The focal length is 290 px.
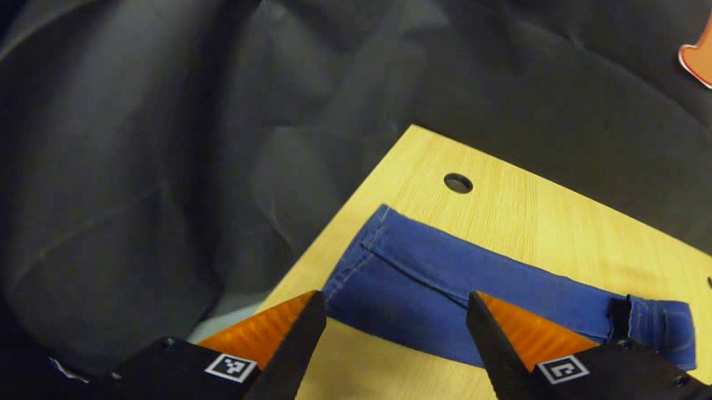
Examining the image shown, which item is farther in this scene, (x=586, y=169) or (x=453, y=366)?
(x=586, y=169)

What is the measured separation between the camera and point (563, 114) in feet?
1.19

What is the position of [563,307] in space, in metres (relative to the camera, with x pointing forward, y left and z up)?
(0.289, -0.271, -0.176)

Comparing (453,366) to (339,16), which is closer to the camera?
(453,366)

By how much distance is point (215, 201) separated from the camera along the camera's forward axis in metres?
0.56

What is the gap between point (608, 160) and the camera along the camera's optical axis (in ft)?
1.23

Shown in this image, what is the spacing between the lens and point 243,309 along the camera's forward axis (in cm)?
81.3

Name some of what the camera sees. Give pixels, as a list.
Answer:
- cuffs (362, 269)

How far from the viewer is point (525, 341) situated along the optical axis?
0.284 ft

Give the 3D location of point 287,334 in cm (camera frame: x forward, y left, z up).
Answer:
(10.6, 3.0, -6.4)

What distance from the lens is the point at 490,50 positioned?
340 millimetres

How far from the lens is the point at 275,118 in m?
0.53

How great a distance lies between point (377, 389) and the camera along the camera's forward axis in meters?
0.22

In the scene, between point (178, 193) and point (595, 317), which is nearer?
point (595, 317)

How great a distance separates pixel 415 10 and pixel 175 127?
1.431 ft

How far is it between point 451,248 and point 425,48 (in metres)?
0.35

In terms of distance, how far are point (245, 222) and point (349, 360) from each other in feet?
1.59

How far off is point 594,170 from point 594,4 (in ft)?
1.17
